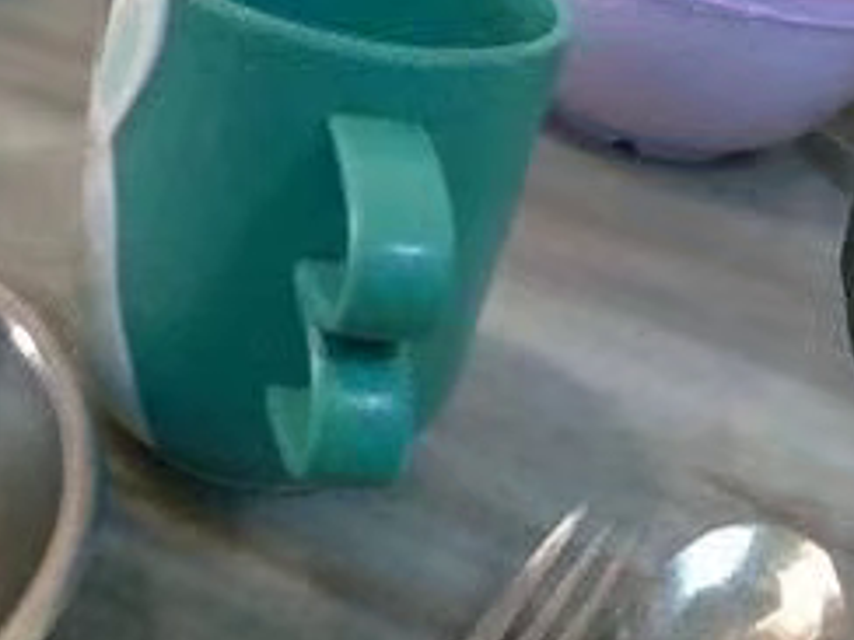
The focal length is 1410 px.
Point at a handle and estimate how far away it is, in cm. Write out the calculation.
Location: (344, 428)
Opposite edges: (328, 479), (410, 125)
Size in the image = √((410 − 328)² + (479 − 125)²) = 363 px
True size ≈ 5.1 cm
Distance from the camera = focal length × true size ÷ size in the image = 1410 × 5.1 ÷ 363 = 19.8 cm
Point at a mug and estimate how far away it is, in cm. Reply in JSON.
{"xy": [320, 82], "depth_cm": 20.0}
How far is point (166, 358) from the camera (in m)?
0.226
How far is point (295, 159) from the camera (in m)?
0.204
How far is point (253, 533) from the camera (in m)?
0.236
